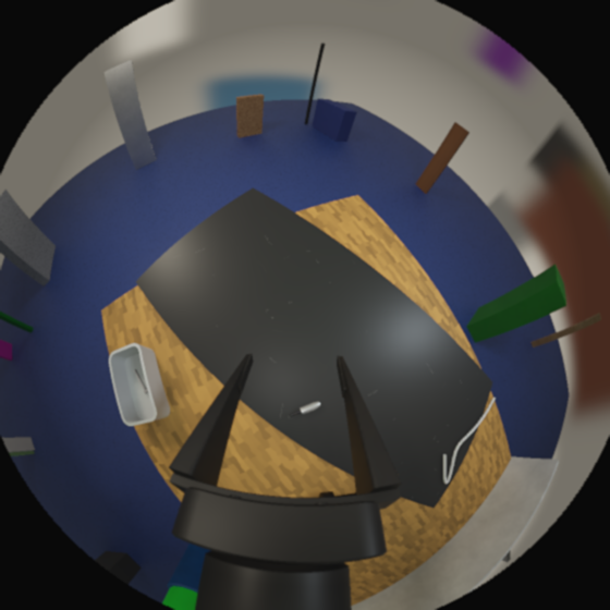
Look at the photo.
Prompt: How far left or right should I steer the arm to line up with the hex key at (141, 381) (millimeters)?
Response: left 211 millimeters

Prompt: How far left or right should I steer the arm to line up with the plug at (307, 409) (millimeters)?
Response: right 12 millimeters

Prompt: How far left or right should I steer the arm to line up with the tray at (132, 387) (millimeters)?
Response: left 231 millimeters

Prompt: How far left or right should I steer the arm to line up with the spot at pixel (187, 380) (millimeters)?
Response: left 142 millimeters

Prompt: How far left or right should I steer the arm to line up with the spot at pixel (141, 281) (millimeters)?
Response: left 256 millimeters

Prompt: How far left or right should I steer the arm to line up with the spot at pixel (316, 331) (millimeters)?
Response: right 23 millimeters

